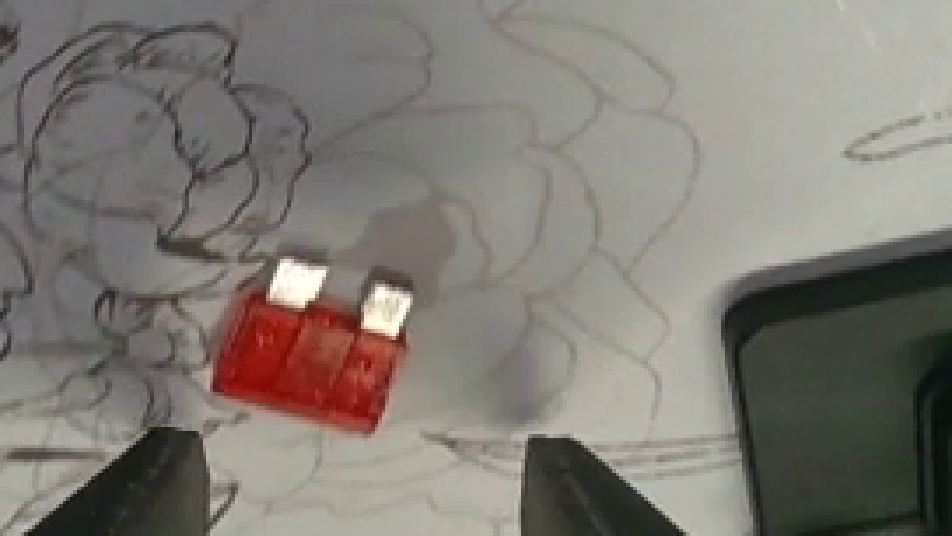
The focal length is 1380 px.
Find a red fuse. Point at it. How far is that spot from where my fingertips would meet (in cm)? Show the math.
Where the fingertips would meet: at (314, 461), depth ~ 15.0 cm
Red fuse: at (306, 359), depth ~ 14.8 cm
Ahead = object depth - fingertip depth = 14.8 - 15.0 = -0.2 cm
Right of the fingertips ~ -0.1 cm
Down from the fingertips ~ -1.1 cm
Straight-line distance = sqrt(ahead**2 + right**2 + down**2) = sqrt((-0.2)**2 + (-0.1)**2 + (-1.1)**2) = 1.1 cm
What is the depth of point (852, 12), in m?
0.125
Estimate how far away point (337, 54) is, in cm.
12.7
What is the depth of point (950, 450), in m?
0.146
